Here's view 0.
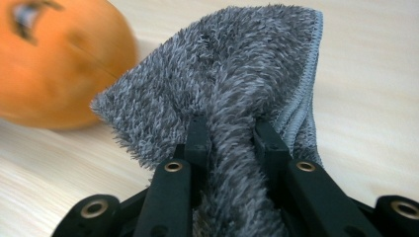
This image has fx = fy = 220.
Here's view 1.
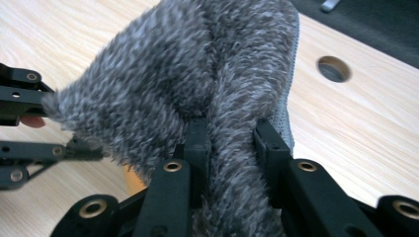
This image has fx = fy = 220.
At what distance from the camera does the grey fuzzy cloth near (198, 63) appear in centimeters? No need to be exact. 10
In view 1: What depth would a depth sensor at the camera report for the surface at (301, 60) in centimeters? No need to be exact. 31
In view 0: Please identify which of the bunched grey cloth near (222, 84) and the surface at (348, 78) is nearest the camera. bunched grey cloth near (222, 84)
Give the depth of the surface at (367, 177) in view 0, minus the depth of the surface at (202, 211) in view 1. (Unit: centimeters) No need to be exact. 9
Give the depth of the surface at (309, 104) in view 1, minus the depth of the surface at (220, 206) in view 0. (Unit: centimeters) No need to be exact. 20
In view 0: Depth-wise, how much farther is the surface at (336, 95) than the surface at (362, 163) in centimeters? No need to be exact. 3
